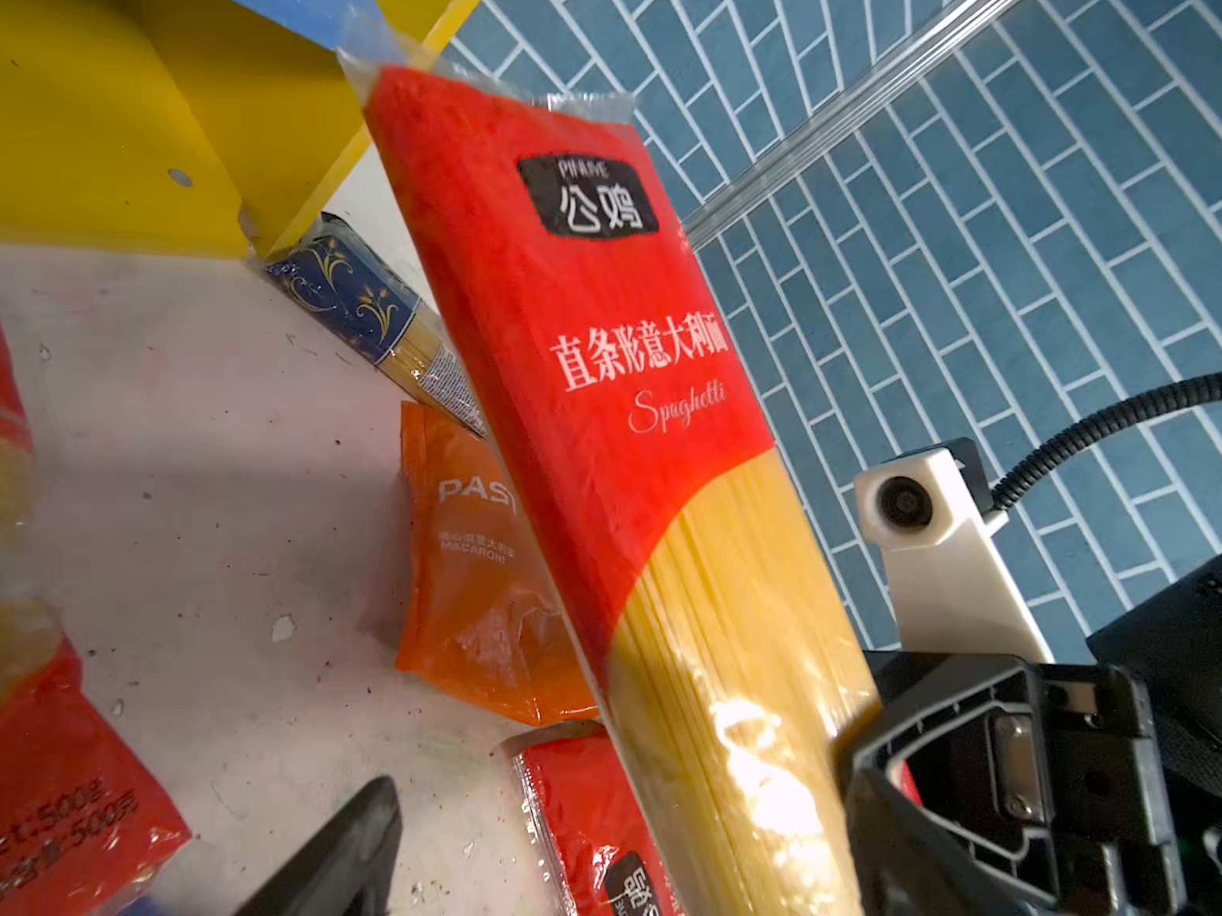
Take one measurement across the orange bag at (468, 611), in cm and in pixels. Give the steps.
Real size ≈ 18.1 cm
Edge pixels: (401, 429), (507, 717)
Size in pixels = √((507 - 401)² + (717 - 429)²) = 307 px
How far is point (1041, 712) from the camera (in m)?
0.158
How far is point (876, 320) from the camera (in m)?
0.664
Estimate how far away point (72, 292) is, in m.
0.225
